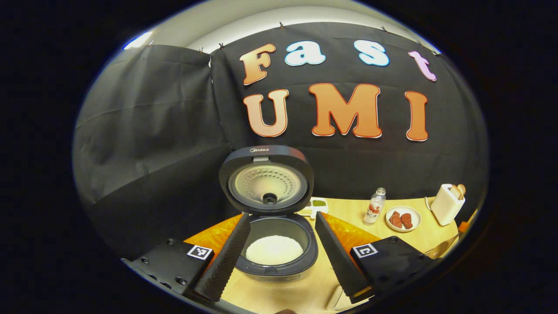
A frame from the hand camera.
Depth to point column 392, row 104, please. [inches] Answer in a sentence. Looking through the camera, point column 392, row 104 is about 18 inches away.
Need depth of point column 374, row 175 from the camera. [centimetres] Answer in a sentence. Looking through the camera, point column 374, row 175 is about 61 centimetres away.
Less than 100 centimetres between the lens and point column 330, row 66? yep
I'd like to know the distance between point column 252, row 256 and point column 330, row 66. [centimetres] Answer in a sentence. The 3D distance between point column 252, row 256 and point column 330, row 66 comes to 100 centimetres.
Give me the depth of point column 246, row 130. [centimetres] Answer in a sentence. The camera sees point column 246, row 130 at a depth of 97 centimetres.
